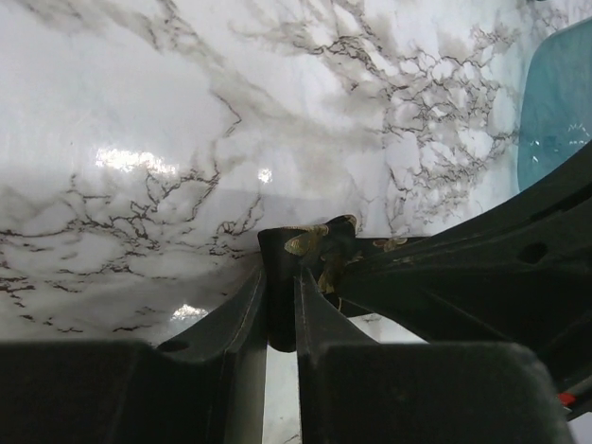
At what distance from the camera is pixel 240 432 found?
7.4 cm

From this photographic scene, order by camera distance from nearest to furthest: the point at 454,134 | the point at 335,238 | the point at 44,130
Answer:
the point at 44,130
the point at 335,238
the point at 454,134

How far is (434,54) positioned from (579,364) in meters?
0.23

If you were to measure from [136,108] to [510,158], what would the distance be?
387 millimetres

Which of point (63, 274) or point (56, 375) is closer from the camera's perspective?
point (56, 375)

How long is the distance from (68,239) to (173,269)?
39 mm

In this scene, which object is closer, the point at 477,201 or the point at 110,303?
the point at 110,303

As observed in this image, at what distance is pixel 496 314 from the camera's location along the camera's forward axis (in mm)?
140

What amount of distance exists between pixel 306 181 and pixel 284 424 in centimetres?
12.8

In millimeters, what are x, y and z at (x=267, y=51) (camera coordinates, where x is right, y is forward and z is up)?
(-13, 170, 78)

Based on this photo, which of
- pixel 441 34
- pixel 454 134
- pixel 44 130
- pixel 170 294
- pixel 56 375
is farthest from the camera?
pixel 454 134

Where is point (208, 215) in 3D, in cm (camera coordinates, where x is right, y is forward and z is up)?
(-3.6, 15.5, 0.3)

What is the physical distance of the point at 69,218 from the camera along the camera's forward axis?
120 mm

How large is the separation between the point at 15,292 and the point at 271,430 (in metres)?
0.14

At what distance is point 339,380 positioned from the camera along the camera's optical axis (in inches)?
1.26

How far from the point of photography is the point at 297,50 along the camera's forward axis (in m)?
0.18

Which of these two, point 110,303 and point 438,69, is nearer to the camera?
point 110,303

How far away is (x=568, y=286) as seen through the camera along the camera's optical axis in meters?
0.12

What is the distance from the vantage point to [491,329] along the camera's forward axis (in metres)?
0.14

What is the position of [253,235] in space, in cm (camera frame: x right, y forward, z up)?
(-1.9, 17.1, -0.6)

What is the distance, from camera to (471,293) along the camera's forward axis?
0.462ft

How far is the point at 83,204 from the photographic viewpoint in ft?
0.40

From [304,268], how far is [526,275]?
77mm
